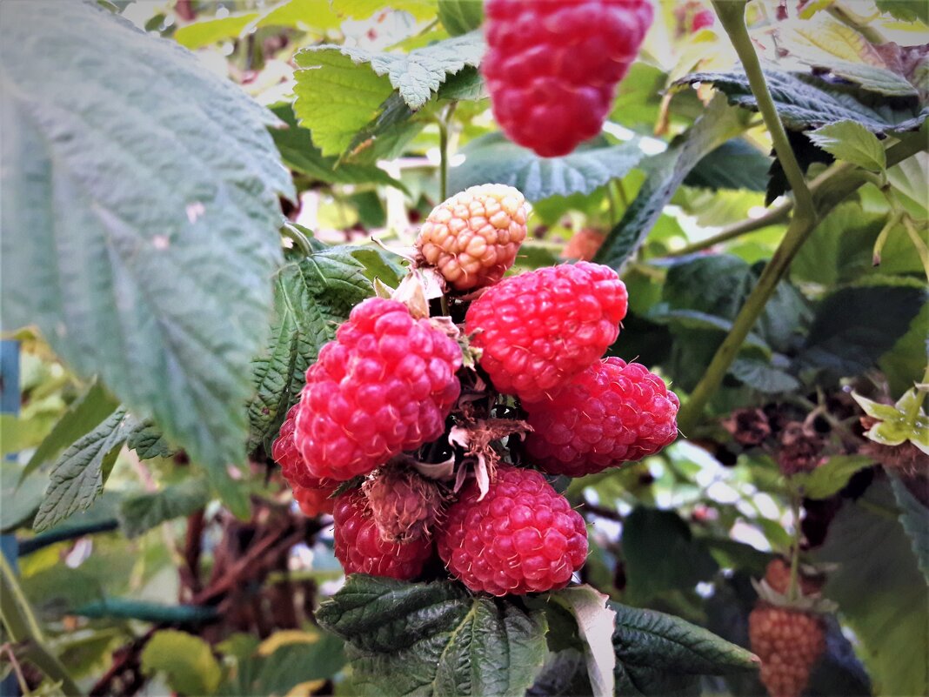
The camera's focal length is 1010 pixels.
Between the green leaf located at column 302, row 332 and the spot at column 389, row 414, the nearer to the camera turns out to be the spot at column 389, row 414.
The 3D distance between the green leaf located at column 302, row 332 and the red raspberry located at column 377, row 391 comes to 3.8 centimetres.
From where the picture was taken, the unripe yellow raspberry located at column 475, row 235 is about 13.5 centimetres away.
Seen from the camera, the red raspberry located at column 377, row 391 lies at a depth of 12.0 centimetres.
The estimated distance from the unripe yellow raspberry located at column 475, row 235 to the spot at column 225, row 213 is 3.7 centimetres.
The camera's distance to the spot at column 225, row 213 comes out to 11.2 centimetres.
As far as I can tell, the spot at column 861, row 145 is 16.2 centimetres from the camera.
